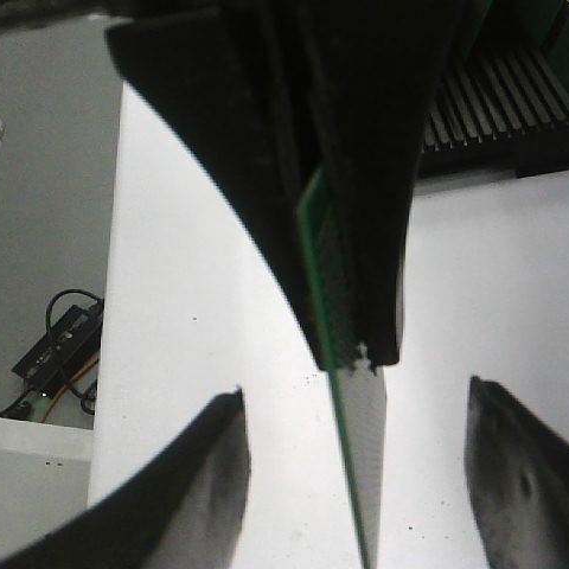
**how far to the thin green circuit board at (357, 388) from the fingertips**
I estimate 0.9 centimeters.

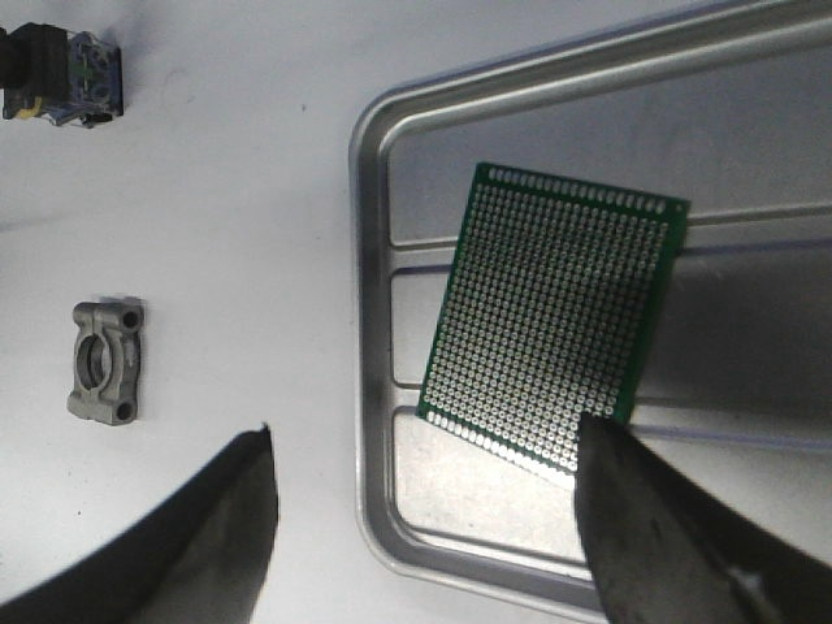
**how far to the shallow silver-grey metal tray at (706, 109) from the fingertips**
I estimate 10.9 centimeters.

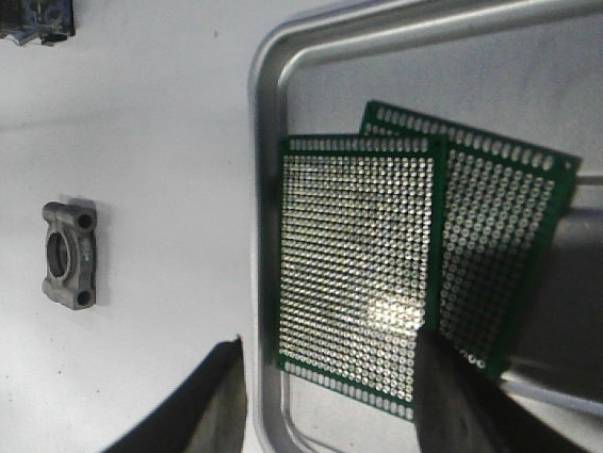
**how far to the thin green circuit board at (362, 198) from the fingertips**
I estimate 5.9 centimeters.

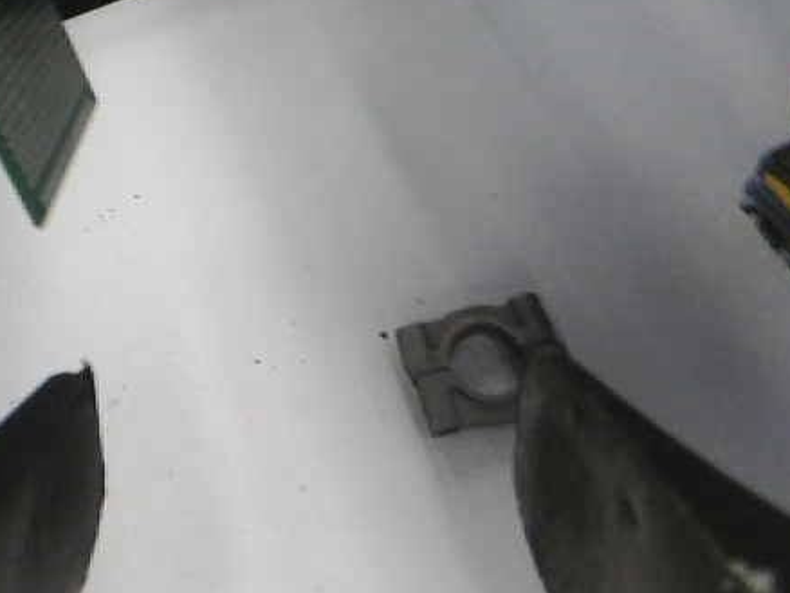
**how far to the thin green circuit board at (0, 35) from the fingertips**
I estimate 9.2 centimeters.

